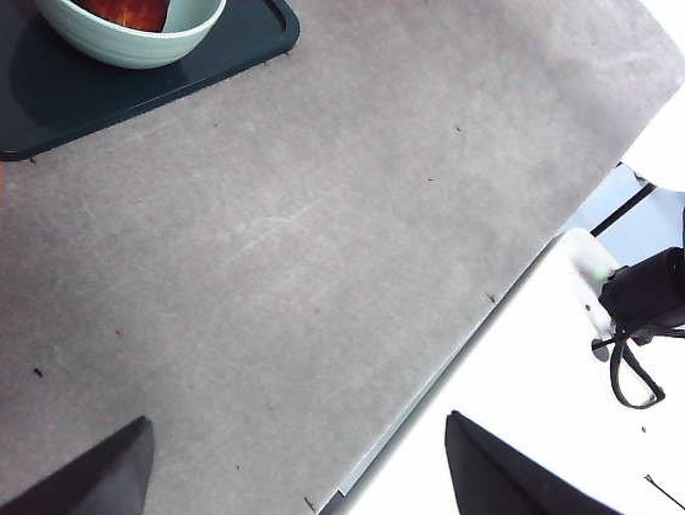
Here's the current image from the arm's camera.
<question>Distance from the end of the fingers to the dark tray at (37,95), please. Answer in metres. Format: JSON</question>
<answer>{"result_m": 0.296}</answer>
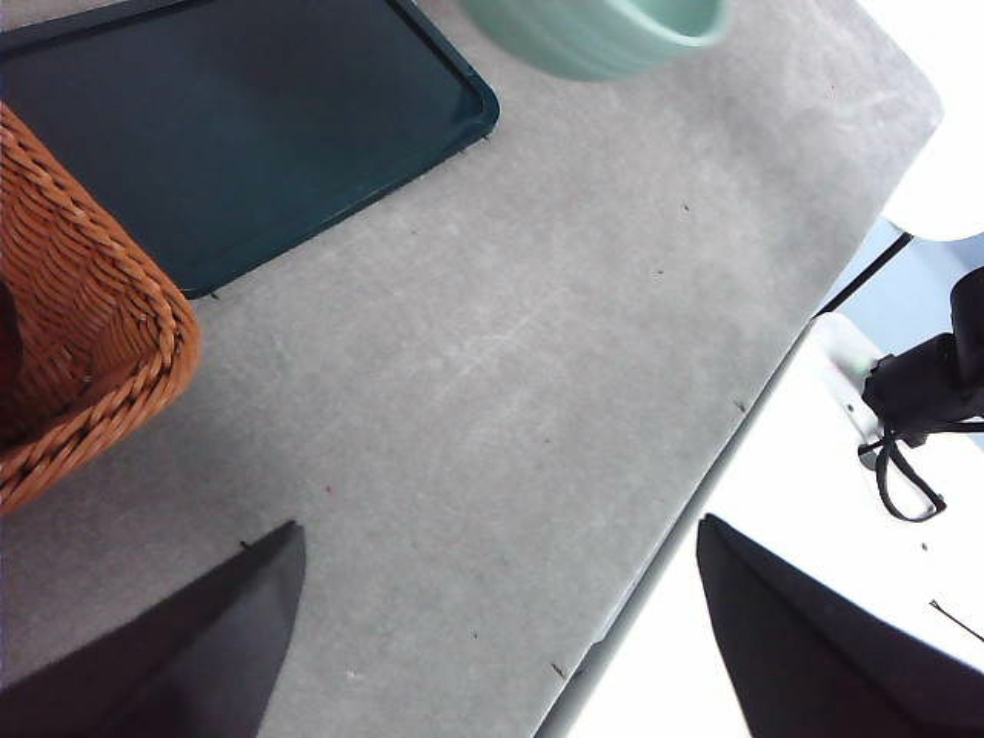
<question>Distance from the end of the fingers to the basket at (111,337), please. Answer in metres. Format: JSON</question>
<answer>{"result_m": 0.224}</answer>
